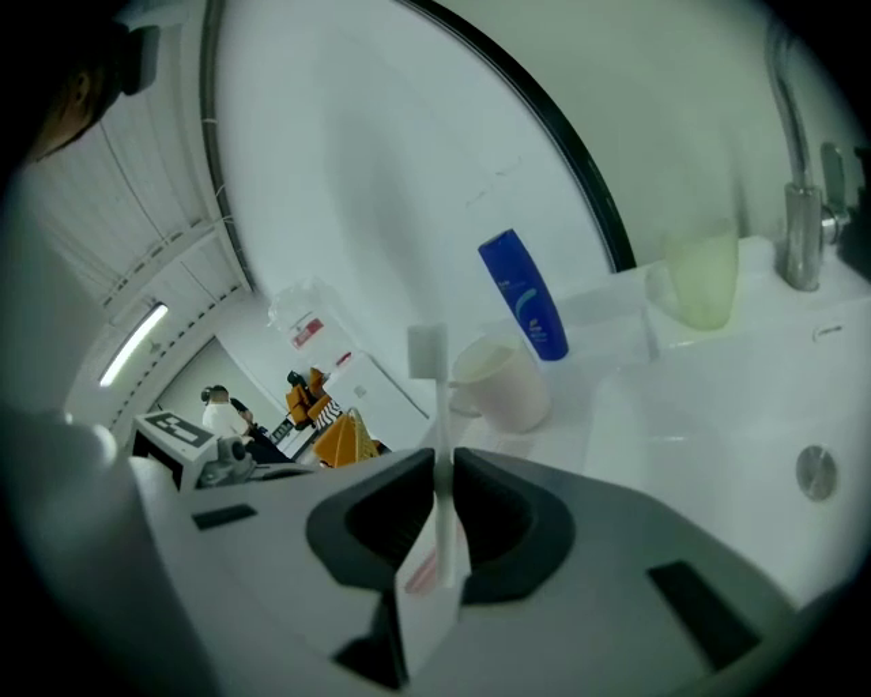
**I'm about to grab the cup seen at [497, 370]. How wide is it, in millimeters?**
The cup seen at [497, 370]: about 73 millimeters.

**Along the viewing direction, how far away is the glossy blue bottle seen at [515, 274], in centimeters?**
Roughly 21.7 centimeters from the viewpoint.

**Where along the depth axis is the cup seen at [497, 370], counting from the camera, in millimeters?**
The cup seen at [497, 370] sits about 176 millimeters away.

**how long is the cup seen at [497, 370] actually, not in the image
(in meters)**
Approximately 0.117 meters.

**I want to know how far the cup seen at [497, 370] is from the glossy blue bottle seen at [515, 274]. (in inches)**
About 4.5 inches, straight-line.

